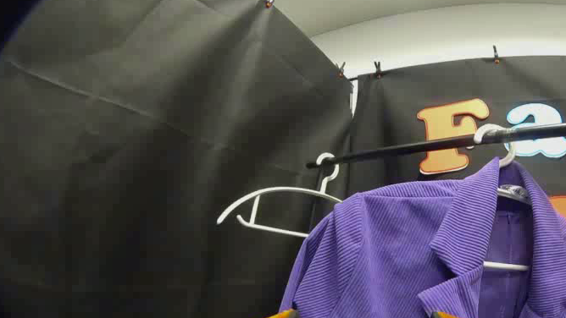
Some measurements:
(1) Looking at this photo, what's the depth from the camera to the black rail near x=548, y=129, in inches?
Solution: Estimated at 7.5 inches.
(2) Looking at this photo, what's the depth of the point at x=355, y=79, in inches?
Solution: Estimated at 52.2 inches.
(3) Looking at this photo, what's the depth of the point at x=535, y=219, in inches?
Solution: Estimated at 7.2 inches.
